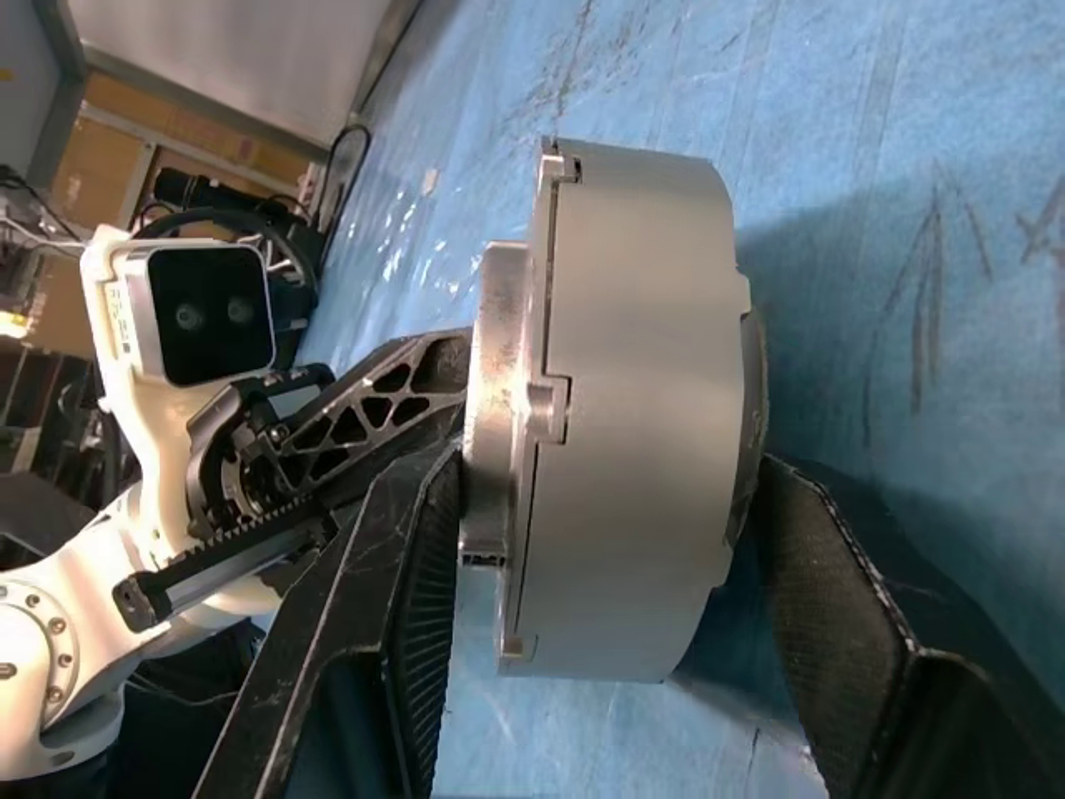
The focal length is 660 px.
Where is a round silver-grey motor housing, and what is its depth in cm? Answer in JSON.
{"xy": [616, 406], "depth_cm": 8.3}
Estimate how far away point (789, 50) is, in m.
0.151
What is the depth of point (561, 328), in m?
0.086
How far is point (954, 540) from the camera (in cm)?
8.9
